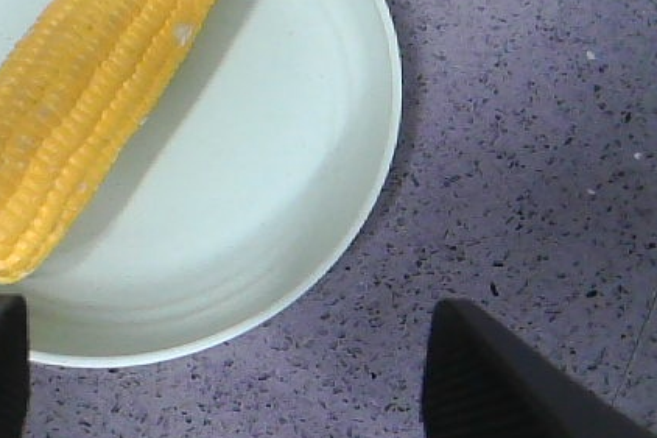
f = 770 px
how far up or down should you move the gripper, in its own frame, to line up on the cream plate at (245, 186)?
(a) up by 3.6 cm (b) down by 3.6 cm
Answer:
(b)
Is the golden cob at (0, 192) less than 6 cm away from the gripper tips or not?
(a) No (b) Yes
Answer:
(a)
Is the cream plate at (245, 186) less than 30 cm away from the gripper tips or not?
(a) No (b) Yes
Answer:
(b)
